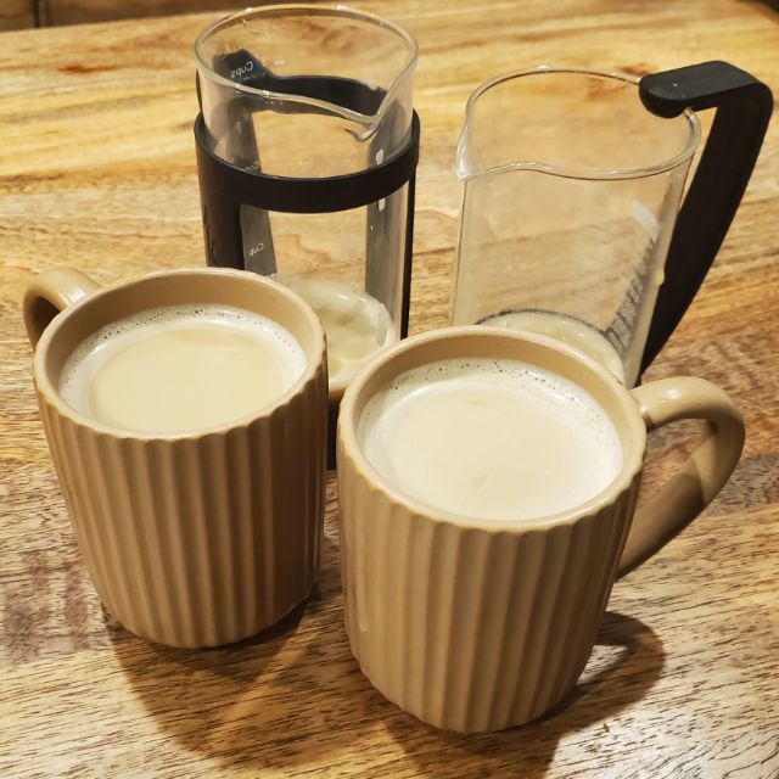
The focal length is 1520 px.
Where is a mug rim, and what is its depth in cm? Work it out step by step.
Pixel: (469, 520)
Edge pixels: (340, 420), (644, 447)
Size in the image = √((644 − 340)² + (447 − 420)²) = 305 px
Actual size ≈ 8.5 cm
Distance from the camera = focal length × actual size ÷ size in the image = 1520 × 8.5 ÷ 305 = 42.4 cm
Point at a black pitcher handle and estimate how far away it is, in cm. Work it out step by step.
Pixel: (710, 175)
Edge pixels: (642, 370), (724, 63)
Size in the image = √((724 − 642)² + (370 − 63)²) = 318 px
Actual size ≈ 10.9 cm
Distance from the camera = focal length × actual size ÷ size in the image = 1520 × 10.9 ÷ 318 = 52.1 cm
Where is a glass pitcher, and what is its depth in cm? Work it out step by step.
Pixel: (312, 166)
Edge pixels: (279, 5), (337, 399)
Size in the image = √((337 − 279)² + (399 − 5)²) = 398 px
Actual size ≈ 14.6 cm
Distance from the camera = focal length × actual size ÷ size in the image = 1520 × 14.6 ÷ 398 = 55.8 cm
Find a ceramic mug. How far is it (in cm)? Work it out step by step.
Pixel: (506, 575)
Edge pixels: (368, 677), (689, 377)
Size in the image = √((689 − 368)² + (677 − 377)²) = 439 px
Actual size ≈ 12.5 cm
Distance from the camera = focal length × actual size ÷ size in the image = 1520 × 12.5 ÷ 439 = 43.3 cm
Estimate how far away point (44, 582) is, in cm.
51.1
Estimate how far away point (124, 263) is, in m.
0.66
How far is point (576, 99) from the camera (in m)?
0.59
